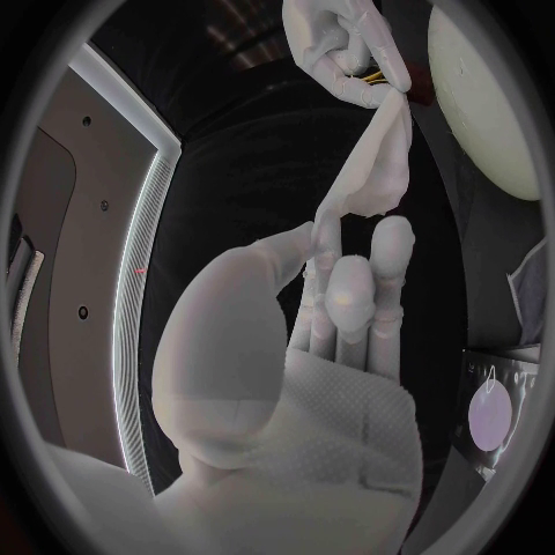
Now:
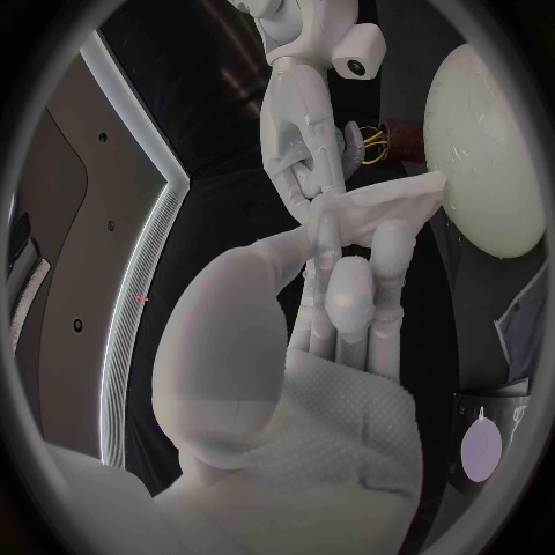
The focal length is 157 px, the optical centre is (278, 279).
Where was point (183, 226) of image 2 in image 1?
[178, 191]
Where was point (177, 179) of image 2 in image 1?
[168, 145]
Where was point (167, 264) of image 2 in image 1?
[165, 232]
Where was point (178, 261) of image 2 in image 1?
[176, 227]
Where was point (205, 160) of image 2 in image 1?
[195, 120]
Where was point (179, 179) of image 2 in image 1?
[170, 145]
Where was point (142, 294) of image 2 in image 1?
[143, 265]
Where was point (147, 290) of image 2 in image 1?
[148, 261]
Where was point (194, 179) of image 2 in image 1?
[186, 142]
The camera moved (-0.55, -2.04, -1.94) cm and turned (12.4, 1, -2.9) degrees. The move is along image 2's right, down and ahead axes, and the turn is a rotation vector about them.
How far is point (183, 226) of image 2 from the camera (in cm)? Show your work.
Match in image 1: (178, 191)
Lens distortion: too large to triangulate
Estimated depth ≈ 118.2 cm
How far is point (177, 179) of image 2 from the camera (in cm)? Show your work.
Match in image 1: (168, 145)
Lens distortion: too large to triangulate
Estimated depth ≈ 129.8 cm
